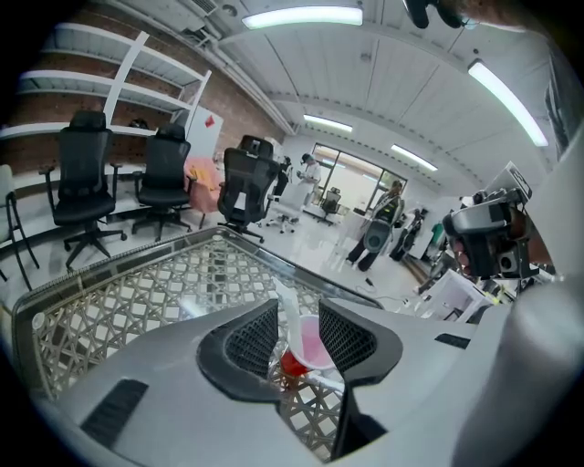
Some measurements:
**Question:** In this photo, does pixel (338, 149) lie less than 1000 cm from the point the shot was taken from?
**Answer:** yep

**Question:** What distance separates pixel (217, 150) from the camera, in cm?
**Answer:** about 240 cm

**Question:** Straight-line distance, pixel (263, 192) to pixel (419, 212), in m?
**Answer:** about 4.36 m

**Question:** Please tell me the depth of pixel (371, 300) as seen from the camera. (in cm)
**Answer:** about 37 cm

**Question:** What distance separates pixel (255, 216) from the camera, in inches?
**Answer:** about 55 in

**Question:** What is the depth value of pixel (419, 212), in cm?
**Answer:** about 322 cm

